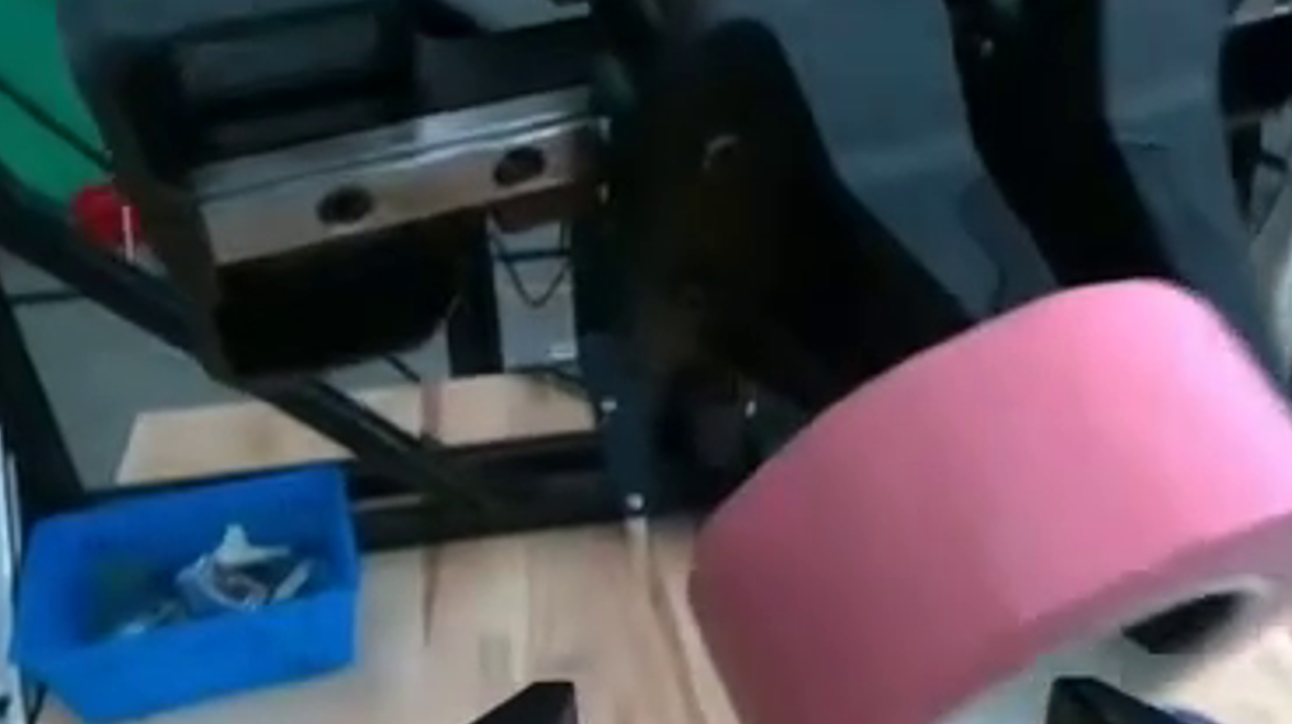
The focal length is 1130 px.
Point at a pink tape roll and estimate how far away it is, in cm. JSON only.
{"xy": [1069, 487], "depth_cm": 8.8}
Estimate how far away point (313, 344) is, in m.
0.146
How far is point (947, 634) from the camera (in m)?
0.087
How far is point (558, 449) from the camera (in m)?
0.696
